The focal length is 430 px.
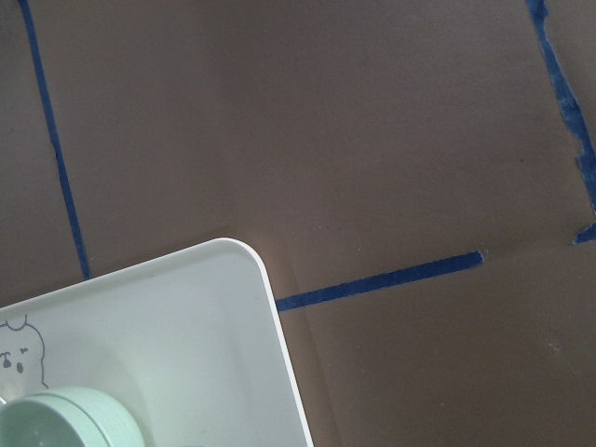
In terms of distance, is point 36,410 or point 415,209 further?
point 36,410

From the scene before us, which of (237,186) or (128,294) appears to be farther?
(128,294)

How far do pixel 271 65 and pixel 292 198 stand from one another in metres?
0.103

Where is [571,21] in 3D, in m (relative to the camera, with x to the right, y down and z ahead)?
(0.165, -0.121, 0.259)

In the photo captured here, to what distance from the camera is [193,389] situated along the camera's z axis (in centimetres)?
35.1

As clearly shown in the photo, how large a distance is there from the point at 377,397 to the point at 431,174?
6.26 inches

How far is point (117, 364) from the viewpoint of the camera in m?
0.377

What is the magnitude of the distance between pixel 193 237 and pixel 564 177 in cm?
26.7

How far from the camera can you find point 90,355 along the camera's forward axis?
0.387 m

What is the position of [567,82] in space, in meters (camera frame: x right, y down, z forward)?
(0.163, -0.085, 0.260)

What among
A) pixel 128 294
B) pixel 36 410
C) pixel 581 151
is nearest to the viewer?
pixel 581 151

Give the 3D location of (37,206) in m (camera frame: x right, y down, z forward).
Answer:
(-0.250, -0.015, 0.411)

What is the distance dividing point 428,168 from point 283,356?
170 mm

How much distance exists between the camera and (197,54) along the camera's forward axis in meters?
0.349

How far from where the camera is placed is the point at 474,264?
28.0 cm

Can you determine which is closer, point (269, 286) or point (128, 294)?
point (269, 286)

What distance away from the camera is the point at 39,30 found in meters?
0.409

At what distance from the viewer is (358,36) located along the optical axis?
11.97 inches

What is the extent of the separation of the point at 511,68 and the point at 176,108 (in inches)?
9.86

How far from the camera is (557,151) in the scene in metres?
0.263

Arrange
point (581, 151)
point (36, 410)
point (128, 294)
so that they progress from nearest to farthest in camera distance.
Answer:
point (581, 151), point (36, 410), point (128, 294)

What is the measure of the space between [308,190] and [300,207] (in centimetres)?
1.4

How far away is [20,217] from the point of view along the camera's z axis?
0.420 metres
